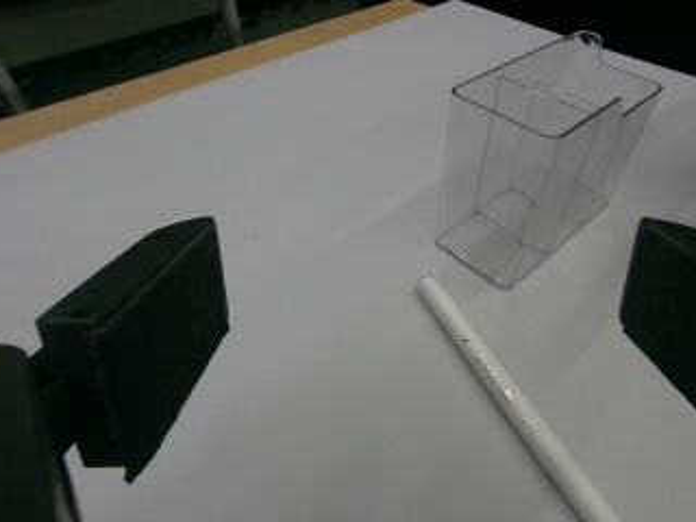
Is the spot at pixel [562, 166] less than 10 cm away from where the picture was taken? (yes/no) no
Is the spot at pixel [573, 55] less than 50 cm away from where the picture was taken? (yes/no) yes
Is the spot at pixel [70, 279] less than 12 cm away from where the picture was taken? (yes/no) no
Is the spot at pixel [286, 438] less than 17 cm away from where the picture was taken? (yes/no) no
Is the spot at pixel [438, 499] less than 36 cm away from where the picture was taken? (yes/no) yes
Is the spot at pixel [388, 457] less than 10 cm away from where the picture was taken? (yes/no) no
